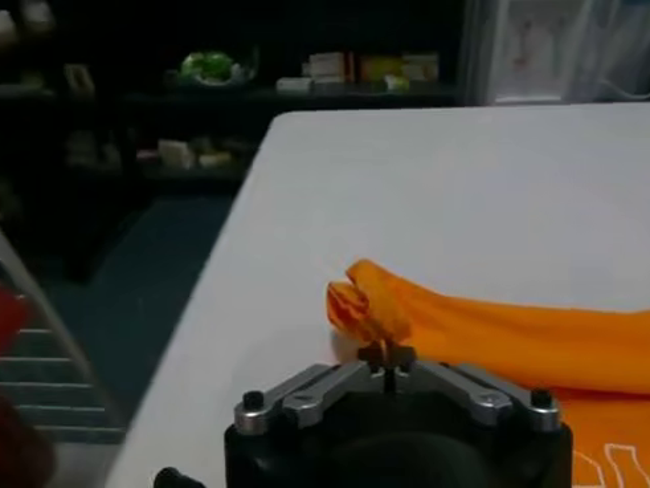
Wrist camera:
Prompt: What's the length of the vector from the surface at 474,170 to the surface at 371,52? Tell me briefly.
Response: I get 59.4 inches.

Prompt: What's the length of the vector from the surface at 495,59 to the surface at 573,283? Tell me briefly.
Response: I get 53.6 inches.

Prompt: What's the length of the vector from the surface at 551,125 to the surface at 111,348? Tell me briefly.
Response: I get 53.1 inches.

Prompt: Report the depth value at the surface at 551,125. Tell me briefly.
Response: Approximately 21.2 inches.

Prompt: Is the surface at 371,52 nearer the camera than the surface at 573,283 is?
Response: No

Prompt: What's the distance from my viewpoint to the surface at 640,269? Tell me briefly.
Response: About 12.6 inches.

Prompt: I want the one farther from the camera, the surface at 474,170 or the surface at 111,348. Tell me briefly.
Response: Farther: the surface at 111,348

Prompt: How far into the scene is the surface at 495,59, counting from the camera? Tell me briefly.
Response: 56.7 inches.

